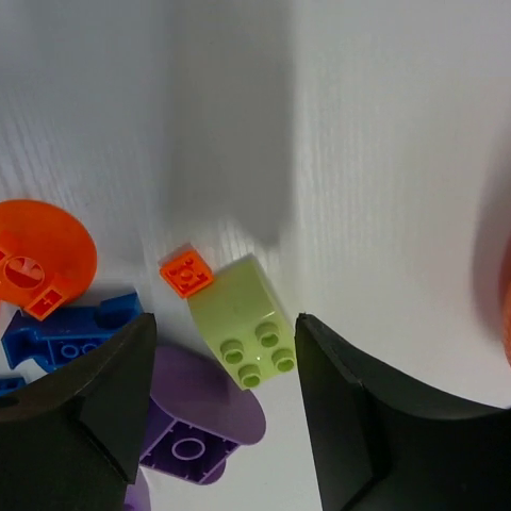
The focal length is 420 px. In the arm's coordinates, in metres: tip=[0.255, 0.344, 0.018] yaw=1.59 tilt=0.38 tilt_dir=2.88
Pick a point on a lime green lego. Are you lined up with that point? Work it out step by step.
Lime green lego: at (237, 314)
Spot straight below the gripper: (218, 286)
Offset right in the picture ≈ 0.007 m
Offset up in the picture ≈ -0.008 m
Picture right, in the arm's axes = (cos(yaw), sin(yaw)) = (cos(1.59), sin(1.59)) = (-0.019, 1.000)
Picture up, in the arm's axes = (-sin(yaw), cos(yaw)) = (-1.000, -0.019)
Move = offset right * picture right + offset up * picture up = 0.007 * (-0.019, 1.000) + (-0.008) * (-1.000, -0.019) = (0.008, 0.007) m
Goal = tip + move = (0.255, 0.344) + (0.008, 0.007) = (0.263, 0.351) m
Length of the move = sqrt(0.008^2 + 0.007^2) = 0.011 m
Lined up (within 0.02 m)? 0.011 < 0.02, so yes
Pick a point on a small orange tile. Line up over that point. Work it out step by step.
Small orange tile: at (187, 274)
Spot straight below the gripper: (218, 286)
Offset right in the picture ≈ -0.012 m
Offset up in the picture ≈ 0.003 m
Picture right, in the arm's axes = (cos(yaw), sin(yaw)) = (cos(1.59), sin(1.59)) = (-0.019, 1.000)
Picture up, in the arm's axes = (-sin(yaw), cos(yaw)) = (-1.000, -0.019)
Move = offset right * picture right + offset up * picture up = -0.012 * (-0.019, 1.000) + 0.003 * (-1.000, -0.019) = (-0.003, -0.012) m
Goal = tip + move = (0.255, 0.344) + (-0.003, -0.012) = (0.252, 0.332) m
Length of the move = sqrt((-0.003)^2 + (-0.012)^2) = 0.012 m
Lined up already (within 0.02 m)? 0.012 < 0.02, so yes
